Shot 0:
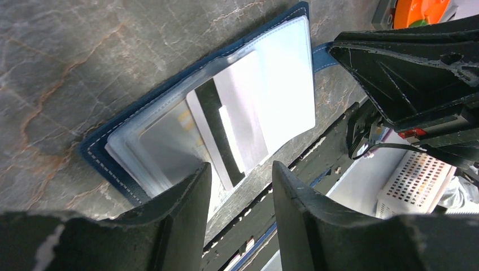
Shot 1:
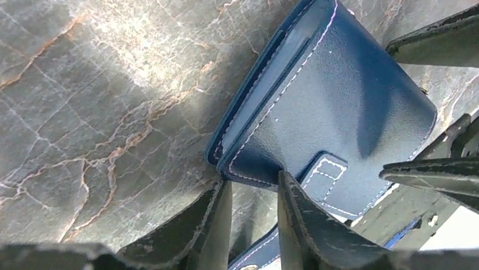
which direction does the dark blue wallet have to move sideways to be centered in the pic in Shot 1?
Left
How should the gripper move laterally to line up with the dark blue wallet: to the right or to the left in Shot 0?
Left
